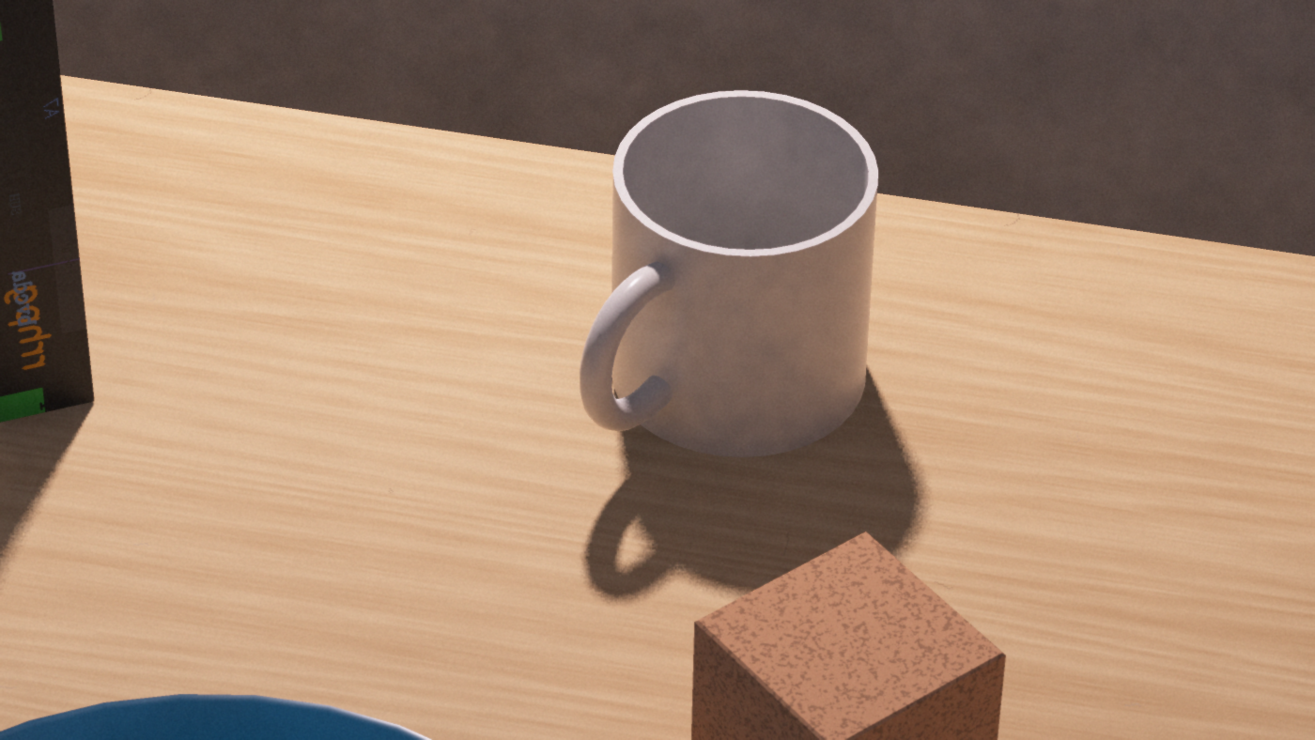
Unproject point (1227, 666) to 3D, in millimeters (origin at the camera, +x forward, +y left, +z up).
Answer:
(1219, -170, -89)

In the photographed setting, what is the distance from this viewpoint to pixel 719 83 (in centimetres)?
172.6

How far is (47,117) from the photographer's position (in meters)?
1.222

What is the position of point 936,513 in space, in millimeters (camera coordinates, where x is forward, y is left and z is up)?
(1267, -87, -45)

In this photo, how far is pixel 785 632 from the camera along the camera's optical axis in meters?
1.121

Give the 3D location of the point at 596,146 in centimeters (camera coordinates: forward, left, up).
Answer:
(176.3, 2.6, 9.7)

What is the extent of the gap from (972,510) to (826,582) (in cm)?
14.2

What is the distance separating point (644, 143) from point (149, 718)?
250mm

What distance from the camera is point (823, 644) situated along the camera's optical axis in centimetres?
111.8

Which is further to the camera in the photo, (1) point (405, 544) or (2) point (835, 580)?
(1) point (405, 544)

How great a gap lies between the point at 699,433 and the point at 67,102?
0.923 ft

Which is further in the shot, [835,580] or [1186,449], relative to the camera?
[1186,449]

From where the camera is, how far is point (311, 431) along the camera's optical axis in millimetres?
1292

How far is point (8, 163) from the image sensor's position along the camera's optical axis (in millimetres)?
1228

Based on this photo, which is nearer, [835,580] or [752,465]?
[835,580]

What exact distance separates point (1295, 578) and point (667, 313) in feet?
0.686

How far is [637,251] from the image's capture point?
1252 mm

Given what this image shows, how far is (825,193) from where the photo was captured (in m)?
1.302

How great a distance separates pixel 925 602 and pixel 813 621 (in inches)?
1.27

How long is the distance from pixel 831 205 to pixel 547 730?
211 millimetres

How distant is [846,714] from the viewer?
1.098 m
